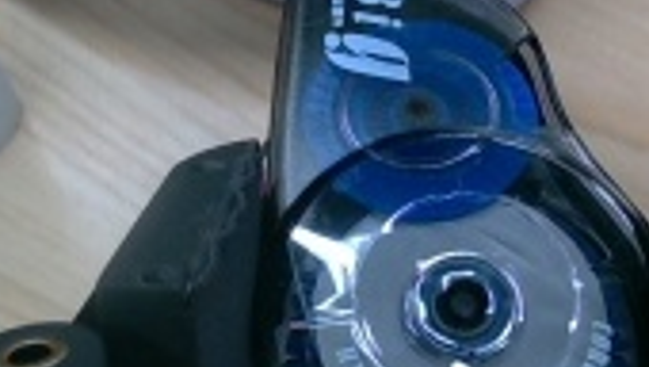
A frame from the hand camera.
closer to viewer the spot at pixel (154, 120) vs the spot at pixel (353, 288) - the spot at pixel (353, 288)
depth reading for the spot at pixel (612, 300) - 85mm
measured distance the spot at pixel (349, 208) to the spot at pixel (463, 311) - 17mm
the spot at pixel (463, 311) depth value - 85mm
depth at the spot at pixel (460, 173) - 90mm
the spot at pixel (349, 208) distance from lens - 91mm
